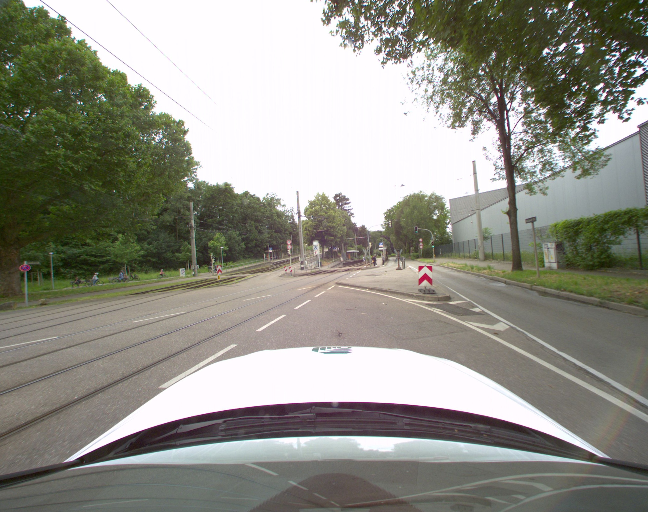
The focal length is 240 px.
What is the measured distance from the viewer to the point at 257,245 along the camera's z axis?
60065 mm

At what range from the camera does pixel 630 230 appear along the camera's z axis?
10.5 m

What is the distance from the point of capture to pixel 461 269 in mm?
20082

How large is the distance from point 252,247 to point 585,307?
57377 millimetres

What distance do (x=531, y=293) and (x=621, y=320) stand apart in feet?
12.8

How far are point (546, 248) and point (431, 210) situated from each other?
122 feet

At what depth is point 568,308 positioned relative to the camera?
6.42 m

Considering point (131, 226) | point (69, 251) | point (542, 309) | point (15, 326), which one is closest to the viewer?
point (542, 309)

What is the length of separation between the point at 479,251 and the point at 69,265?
56537mm

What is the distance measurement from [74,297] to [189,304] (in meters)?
16.1

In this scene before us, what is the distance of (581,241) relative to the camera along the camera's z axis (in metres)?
12.7

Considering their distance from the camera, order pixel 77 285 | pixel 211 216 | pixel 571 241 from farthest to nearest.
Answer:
pixel 211 216
pixel 77 285
pixel 571 241

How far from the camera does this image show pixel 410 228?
52.0 metres

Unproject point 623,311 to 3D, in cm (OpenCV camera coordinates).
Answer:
(712, 135, 586)

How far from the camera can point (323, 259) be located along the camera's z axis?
1955 inches

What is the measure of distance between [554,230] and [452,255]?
27.3 m

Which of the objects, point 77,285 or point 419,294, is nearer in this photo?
point 419,294

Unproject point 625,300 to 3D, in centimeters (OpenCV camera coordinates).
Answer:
(729, 111, 595)

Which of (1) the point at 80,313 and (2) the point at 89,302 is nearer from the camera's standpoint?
(1) the point at 80,313

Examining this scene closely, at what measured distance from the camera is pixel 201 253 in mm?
48492

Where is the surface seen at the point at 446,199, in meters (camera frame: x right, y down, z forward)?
(28.36, -13.01, 58.43)

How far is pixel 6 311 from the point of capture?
45.0ft

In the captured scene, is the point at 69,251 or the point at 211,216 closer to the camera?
the point at 69,251
